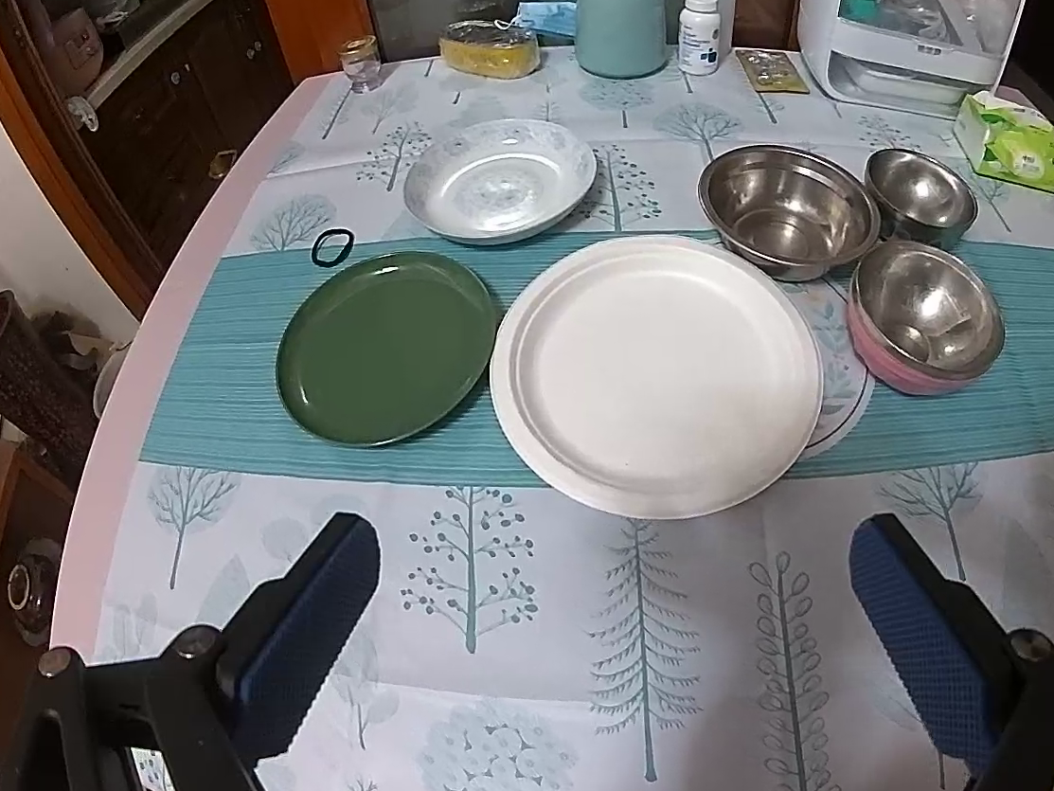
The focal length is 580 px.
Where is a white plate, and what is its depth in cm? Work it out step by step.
Position in the image: (658, 379)
Edge pixels: (499, 335), (816, 422)
Size in pixels = √((816 − 499)² + (422 − 335)²) = 329 px
True size ≈ 22.4 cm
Distance = focal length × true size / size in pixels = 580 × 22.4 / 329 = 39.5 cm
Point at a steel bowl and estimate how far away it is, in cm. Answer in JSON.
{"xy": [784, 208], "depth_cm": 48.7}
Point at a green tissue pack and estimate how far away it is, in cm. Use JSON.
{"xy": [1005, 140], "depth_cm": 51.6}
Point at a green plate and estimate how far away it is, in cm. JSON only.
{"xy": [389, 341], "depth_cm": 41.5}
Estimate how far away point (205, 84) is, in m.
1.269
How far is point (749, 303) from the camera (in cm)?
43.5
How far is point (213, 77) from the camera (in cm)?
130.0
